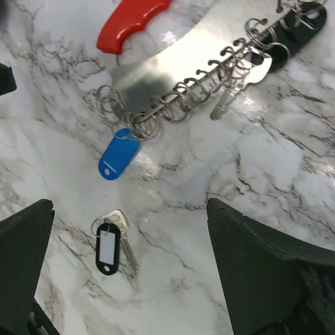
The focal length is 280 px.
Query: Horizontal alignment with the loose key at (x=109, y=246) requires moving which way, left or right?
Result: left
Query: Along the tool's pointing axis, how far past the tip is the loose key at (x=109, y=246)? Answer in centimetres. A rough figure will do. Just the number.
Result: 2
